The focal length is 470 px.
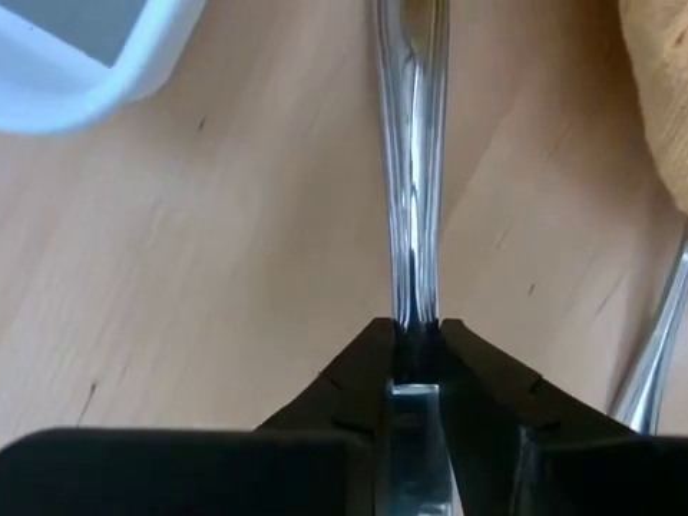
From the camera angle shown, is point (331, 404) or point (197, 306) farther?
point (197, 306)

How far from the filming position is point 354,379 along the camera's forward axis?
74mm

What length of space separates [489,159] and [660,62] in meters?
0.046

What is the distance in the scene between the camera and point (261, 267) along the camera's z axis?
0.425 ft

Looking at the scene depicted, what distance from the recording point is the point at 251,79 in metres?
0.122

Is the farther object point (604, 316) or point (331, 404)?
point (604, 316)

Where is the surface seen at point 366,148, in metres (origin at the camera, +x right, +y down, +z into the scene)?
(0.006, -0.030, 0.128)

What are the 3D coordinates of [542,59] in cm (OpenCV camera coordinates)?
(5.6, -5.6, 12.9)

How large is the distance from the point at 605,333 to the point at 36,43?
0.573 ft

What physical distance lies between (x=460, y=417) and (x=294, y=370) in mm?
64

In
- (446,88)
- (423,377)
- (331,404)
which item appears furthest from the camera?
(446,88)

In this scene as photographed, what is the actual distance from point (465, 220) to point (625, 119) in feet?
0.185

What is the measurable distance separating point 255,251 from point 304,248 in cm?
1.3

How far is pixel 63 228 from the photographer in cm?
12.3

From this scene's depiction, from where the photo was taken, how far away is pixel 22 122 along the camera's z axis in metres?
0.073

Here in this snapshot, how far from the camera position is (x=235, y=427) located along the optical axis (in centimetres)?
13.6

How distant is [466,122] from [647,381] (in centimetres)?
10.2

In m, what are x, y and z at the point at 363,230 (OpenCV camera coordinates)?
(0.005, -0.008, 0.131)

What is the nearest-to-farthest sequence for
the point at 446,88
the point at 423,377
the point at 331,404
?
the point at 331,404 → the point at 423,377 → the point at 446,88

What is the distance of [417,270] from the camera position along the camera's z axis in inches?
4.27

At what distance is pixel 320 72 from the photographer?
124mm

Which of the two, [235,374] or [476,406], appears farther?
[235,374]

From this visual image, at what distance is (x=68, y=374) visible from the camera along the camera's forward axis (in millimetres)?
128
